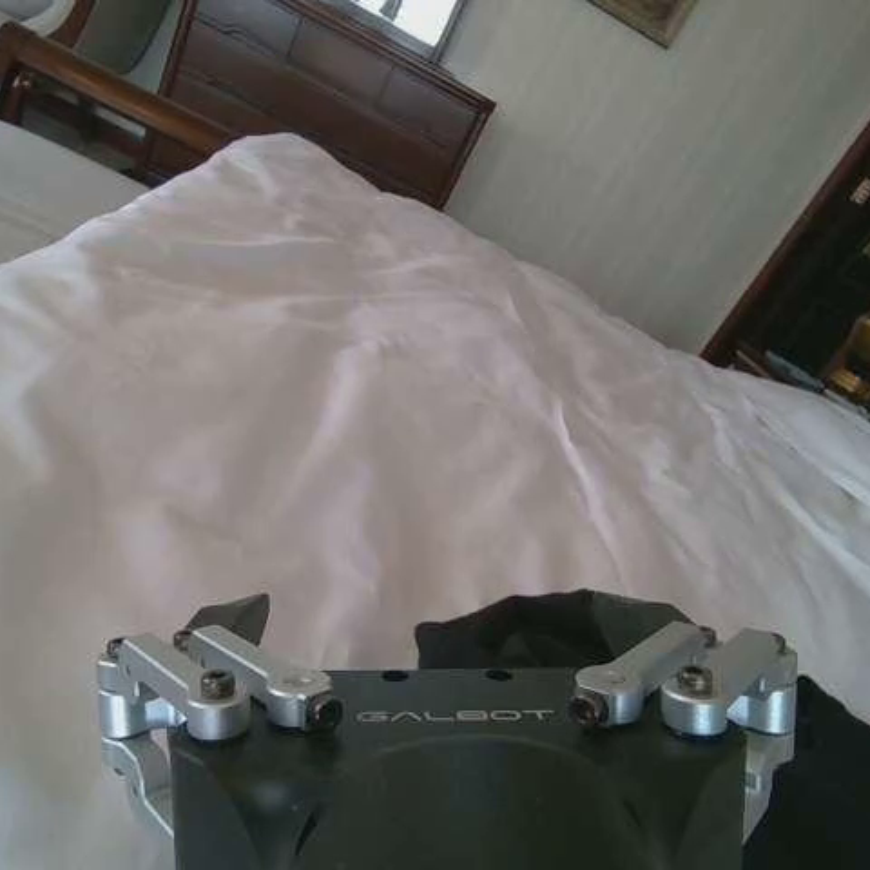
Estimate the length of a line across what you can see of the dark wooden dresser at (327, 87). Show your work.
Real size ~ 110.7 cm
Edges: (176, 33), (476, 140)
Size in the image = sqrt((476 - 176)**2 + (140 - 33)**2) = 319 px
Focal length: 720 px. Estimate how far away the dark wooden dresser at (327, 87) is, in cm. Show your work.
Depth = focal length * real size / size in the image = 720 * 110.7 / 319 = 249.9 cm
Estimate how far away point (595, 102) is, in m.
2.956
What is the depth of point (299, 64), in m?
2.484
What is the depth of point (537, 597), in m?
0.365
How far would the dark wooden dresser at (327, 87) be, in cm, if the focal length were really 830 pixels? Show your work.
Depth = focal length * real size / size in the image = 830 * 110.7 / 319 = 288.0 cm
